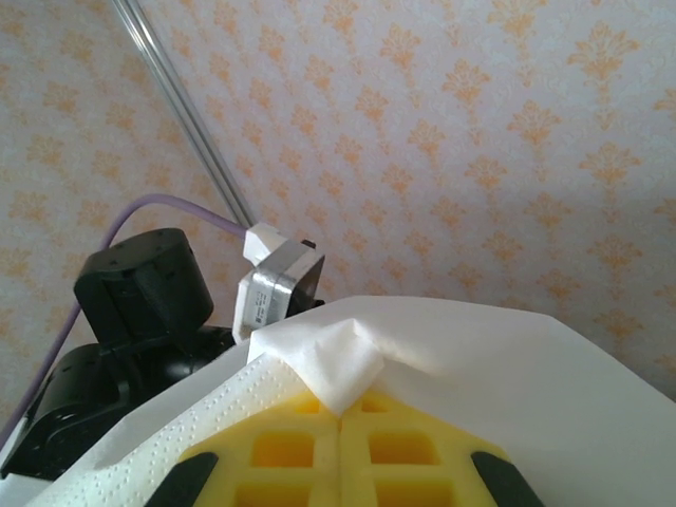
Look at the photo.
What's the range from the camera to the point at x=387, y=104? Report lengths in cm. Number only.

58.0

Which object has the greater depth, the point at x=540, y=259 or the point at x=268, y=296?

point at x=540, y=259

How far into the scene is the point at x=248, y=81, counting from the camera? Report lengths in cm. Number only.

70.8

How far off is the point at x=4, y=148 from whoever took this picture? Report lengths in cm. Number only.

63.3

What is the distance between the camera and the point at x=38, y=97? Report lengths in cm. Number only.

66.2

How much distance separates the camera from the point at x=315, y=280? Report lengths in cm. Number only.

24.2

